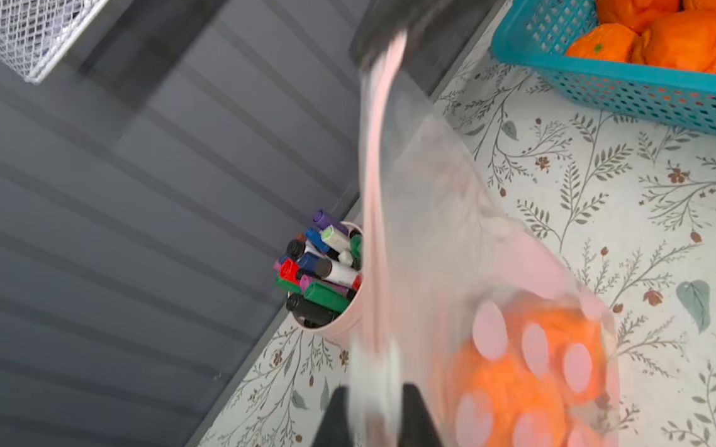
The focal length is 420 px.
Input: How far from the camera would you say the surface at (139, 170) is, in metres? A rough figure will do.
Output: It's about 0.45 m away.
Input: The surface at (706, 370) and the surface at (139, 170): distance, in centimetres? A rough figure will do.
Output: approx 51 cm
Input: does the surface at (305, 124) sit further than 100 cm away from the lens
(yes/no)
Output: no
